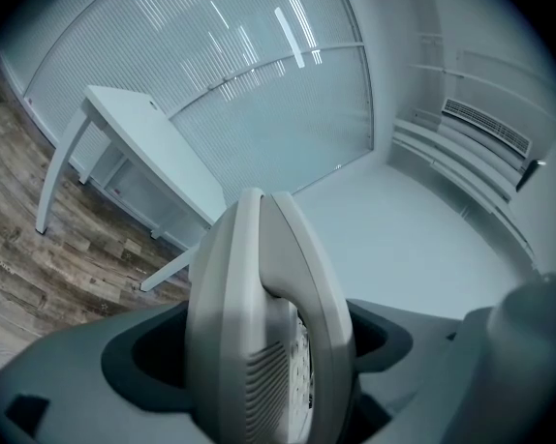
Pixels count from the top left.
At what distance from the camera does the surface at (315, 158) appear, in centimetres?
123 centimetres
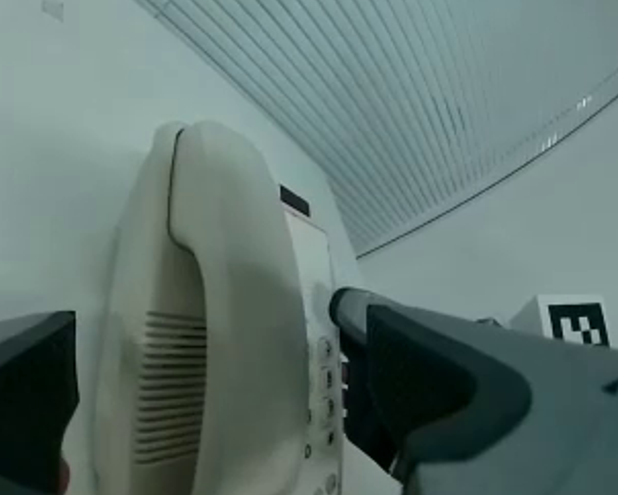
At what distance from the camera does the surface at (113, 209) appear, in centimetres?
15 centimetres
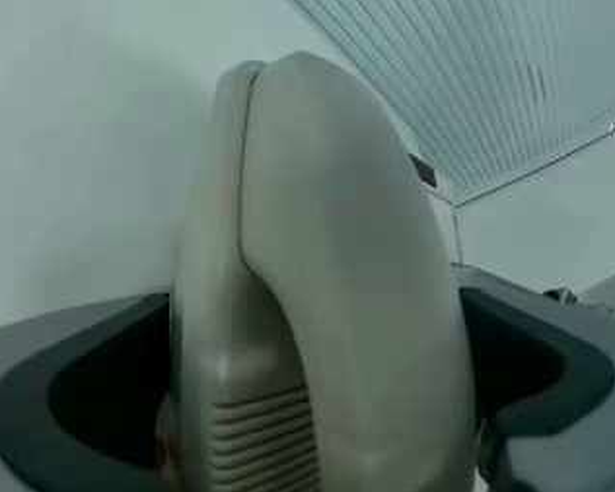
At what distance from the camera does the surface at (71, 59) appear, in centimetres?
9 centimetres
